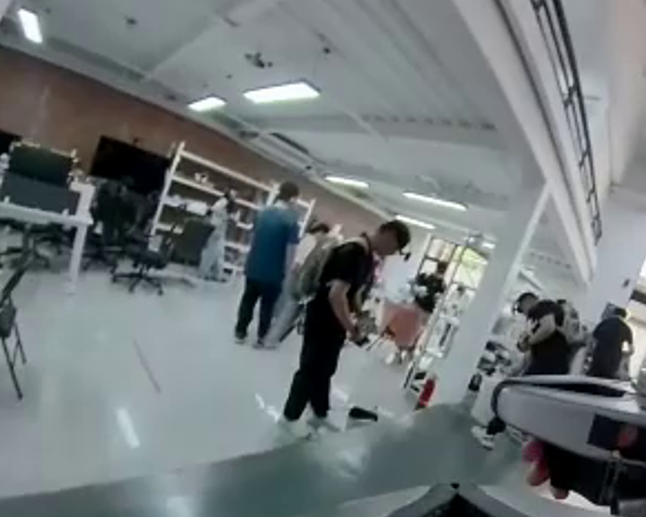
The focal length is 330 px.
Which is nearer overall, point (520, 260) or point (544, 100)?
point (544, 100)

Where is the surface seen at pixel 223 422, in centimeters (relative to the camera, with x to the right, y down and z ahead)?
(-75.0, 109.6, 226.2)

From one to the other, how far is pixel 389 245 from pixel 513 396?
1.99 meters

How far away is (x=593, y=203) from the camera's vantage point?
4.73 metres

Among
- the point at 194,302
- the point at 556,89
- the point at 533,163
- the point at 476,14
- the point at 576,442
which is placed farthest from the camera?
the point at 194,302

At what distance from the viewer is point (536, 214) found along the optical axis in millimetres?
2757

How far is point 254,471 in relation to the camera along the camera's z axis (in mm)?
1448

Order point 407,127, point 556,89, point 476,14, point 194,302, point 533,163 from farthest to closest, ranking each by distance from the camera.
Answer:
1. point 194,302
2. point 407,127
3. point 533,163
4. point 556,89
5. point 476,14

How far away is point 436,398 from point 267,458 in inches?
81.41

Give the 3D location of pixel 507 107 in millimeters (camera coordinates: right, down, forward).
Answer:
(1159, -1089, 2003)

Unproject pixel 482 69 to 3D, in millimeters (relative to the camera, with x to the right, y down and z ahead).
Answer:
(859, -1180, 1780)

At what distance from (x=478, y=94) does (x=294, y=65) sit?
2.14 meters

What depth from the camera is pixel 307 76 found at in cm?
363.8

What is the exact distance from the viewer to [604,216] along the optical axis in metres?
5.91

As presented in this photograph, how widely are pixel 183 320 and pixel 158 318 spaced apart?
0.909ft

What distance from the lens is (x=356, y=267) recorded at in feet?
6.87

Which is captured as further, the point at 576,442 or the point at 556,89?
the point at 556,89

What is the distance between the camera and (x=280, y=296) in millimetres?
3675

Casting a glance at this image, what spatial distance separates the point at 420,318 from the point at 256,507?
12.460 ft

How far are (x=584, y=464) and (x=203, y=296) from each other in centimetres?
539.8

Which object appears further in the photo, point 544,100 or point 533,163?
point 533,163

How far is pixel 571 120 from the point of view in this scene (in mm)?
3155

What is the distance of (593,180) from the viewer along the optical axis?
4.27 metres
